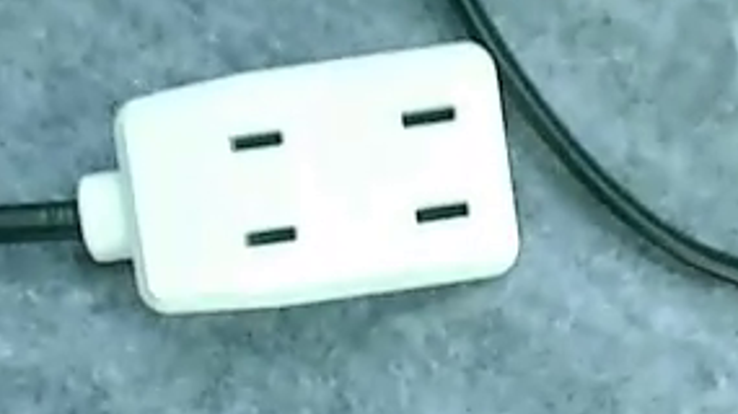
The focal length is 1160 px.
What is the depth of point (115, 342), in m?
0.172
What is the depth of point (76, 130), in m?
0.168
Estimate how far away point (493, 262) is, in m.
0.153
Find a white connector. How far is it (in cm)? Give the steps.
Position in the image: (337, 177)
Endpoints: (80, 214), (506, 156)
Size in the image = sqrt((506 - 80)^2 + (214 - 156)^2) = 430 px
True size ≈ 5.8 cm
Distance = focal length * true size / size in the image = 1160 * 5.8 / 430 = 15.6 cm
